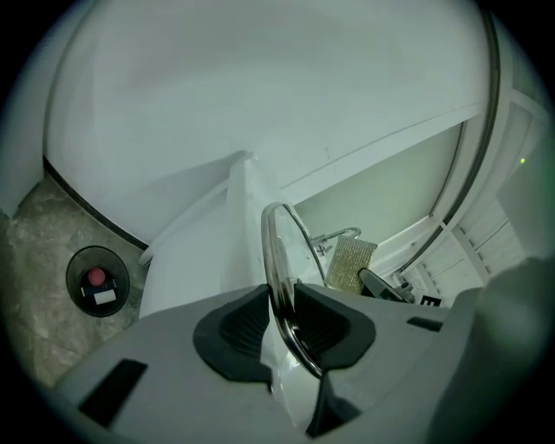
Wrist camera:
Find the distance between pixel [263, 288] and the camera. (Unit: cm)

That's 9.3 centimetres.

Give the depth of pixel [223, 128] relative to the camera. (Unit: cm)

Pixel [223, 128] sits about 27.6 centimetres away.

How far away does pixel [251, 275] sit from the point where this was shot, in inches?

Pixel [251, 275] sits about 5.2 inches away.

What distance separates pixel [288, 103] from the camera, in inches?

It's roughly 10.1 inches from the lens.

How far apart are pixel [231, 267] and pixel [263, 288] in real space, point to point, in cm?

That's roughly 6.5 centimetres.

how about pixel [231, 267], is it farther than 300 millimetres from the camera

nope

